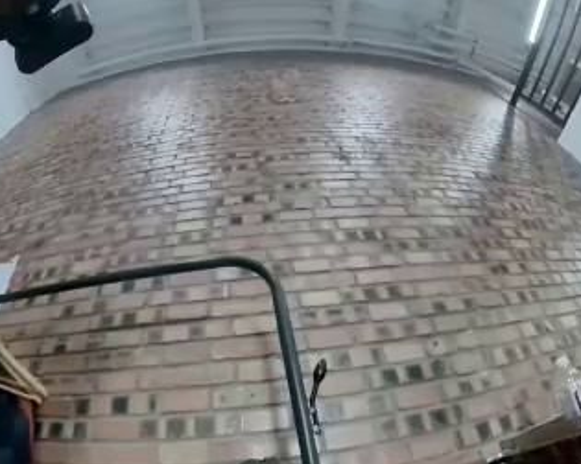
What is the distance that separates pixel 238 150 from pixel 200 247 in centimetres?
70.2

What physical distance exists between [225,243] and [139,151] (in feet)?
3.130

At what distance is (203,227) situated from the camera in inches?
38.84

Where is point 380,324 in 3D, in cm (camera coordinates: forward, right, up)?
(72.9, 25.6, -24.7)

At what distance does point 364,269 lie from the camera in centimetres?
87.9

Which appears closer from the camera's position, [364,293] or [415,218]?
[364,293]

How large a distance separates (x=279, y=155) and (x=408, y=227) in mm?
693

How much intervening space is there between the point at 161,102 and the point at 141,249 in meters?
1.713

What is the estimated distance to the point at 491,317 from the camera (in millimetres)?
780

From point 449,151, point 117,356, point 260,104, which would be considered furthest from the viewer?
point 260,104

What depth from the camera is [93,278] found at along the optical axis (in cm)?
53.9

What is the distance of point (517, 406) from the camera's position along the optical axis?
0.563 metres

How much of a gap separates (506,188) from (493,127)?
1.197 m

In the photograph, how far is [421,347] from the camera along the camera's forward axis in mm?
686

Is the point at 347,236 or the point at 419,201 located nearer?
the point at 347,236

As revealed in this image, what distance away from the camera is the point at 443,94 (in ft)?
9.125

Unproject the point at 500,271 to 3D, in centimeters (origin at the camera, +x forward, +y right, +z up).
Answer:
(94.1, 79.9, -10.2)

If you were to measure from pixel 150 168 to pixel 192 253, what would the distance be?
2.221 ft

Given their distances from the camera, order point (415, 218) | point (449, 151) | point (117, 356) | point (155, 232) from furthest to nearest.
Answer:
1. point (449, 151)
2. point (415, 218)
3. point (155, 232)
4. point (117, 356)

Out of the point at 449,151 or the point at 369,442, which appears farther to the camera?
the point at 449,151

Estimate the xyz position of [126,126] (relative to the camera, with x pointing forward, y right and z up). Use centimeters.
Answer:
(177.7, -108.2, 78.1)

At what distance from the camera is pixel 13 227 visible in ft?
3.343

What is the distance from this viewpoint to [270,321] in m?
0.715
